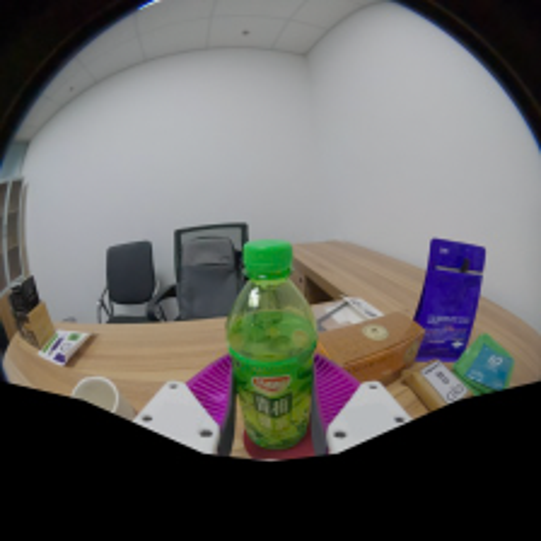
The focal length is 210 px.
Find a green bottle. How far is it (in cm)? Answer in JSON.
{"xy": [271, 327], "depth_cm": 9.7}
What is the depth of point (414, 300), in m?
0.452
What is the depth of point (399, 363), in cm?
21.5
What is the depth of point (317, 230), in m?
1.556
